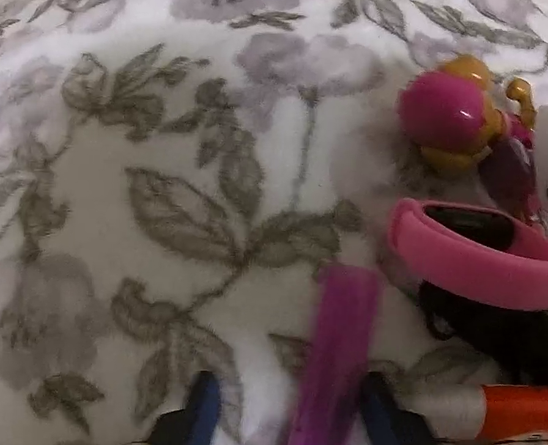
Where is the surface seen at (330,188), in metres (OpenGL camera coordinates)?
(0.021, 0.013, -0.141)

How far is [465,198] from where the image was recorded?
13.9 centimetres

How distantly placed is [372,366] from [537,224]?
92mm

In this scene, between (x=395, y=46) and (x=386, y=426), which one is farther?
(x=395, y=46)

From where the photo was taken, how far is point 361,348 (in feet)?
0.380

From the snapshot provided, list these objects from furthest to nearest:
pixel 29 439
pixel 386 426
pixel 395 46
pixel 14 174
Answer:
pixel 395 46 → pixel 14 174 → pixel 29 439 → pixel 386 426

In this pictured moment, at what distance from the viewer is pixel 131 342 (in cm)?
12.2

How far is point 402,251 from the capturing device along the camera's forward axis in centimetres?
11.2

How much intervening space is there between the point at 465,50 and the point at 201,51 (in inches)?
5.36

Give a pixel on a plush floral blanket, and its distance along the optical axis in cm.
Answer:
[57,208], 14.1 cm

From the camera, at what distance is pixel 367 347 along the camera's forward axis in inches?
4.64

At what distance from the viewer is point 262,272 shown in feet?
0.426

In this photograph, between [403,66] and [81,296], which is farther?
[403,66]

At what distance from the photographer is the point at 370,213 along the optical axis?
0.450 ft

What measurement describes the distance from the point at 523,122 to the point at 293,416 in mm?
144

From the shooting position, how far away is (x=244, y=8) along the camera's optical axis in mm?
179

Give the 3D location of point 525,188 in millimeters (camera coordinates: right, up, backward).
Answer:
(95, 17, -120)

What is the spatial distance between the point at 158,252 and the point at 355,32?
14.1cm
